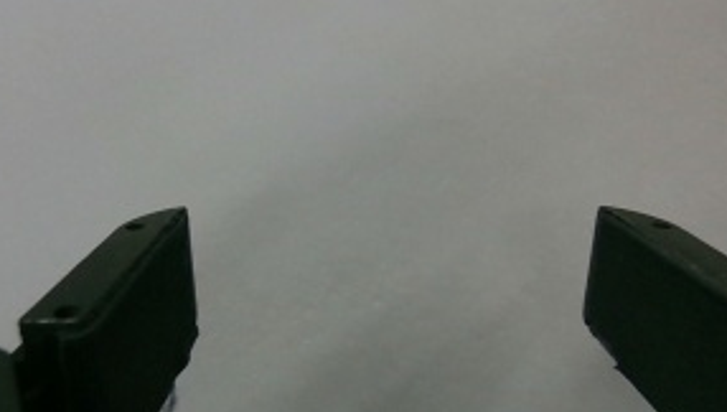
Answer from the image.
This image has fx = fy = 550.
**Question:** Using depth, how far is the spot at pixel <69, 29> from the spot at pixel <557, 39>?
**Answer:** Roughly 18.0 cm.

**Question:** Need depth of the spot at pixel <135, 3> from the camera.
**Answer:** 21.2 cm.

**Question:** what is distance of the spot at pixel <69, 29> to the camera
**Answer:** Somewhere near 21.2 cm.

